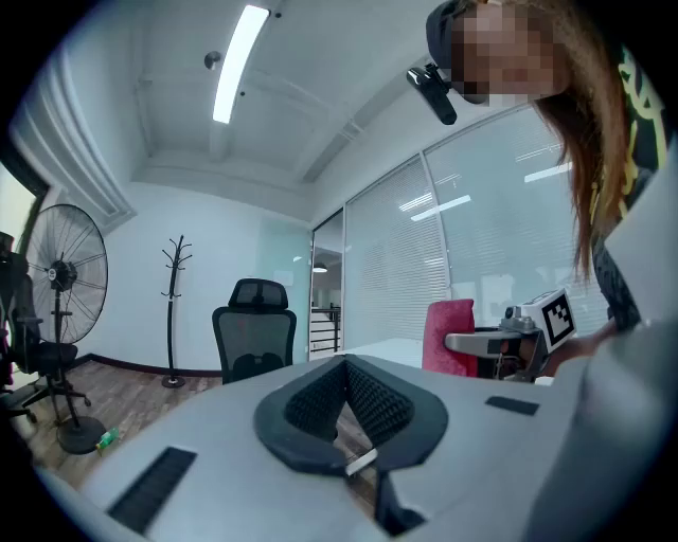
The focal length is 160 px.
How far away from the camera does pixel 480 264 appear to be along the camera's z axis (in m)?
0.80

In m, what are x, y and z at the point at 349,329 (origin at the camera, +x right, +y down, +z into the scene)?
(0.091, 0.625, 1.673)

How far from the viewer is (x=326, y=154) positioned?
236.0cm

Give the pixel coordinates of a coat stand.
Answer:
(171, 322)

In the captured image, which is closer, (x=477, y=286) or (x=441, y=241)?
(x=477, y=286)

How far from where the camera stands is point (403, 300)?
48.36 inches

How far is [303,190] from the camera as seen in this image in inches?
113.98

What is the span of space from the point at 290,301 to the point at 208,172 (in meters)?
2.50

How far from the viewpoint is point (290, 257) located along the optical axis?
2472 mm

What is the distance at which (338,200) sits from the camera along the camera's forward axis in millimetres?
2140

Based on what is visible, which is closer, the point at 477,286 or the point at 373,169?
the point at 477,286

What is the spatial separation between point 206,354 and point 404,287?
2.48 metres

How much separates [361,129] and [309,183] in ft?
5.07

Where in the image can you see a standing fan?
[64,287]

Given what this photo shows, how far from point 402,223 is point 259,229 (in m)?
2.01

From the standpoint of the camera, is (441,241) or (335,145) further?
(335,145)

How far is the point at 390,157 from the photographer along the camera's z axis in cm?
146.7

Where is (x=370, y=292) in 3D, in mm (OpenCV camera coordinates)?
(285, 197, 1515)

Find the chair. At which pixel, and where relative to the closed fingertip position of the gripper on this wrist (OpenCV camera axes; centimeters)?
[255, 333], offset (-51.8, 31.8, 75.0)

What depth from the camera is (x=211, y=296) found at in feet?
5.73
